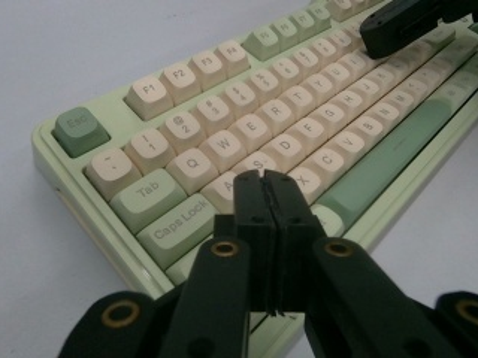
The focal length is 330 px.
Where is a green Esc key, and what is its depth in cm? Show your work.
Position in the image: (81, 134)
Edges: (66, 112), (90, 148)
Size in pixels = sqrt((90 - 66)^2 + (148 - 112)^2) = 43 px
Real size ≈ 1.8 cm
Depth = focal length * real size / size in pixels = 330 * 1.8 / 43 = 13.8 cm
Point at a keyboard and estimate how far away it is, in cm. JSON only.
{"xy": [281, 102], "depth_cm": 17.3}
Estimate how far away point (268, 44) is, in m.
0.19
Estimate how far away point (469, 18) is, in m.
0.27
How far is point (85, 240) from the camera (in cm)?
14.9
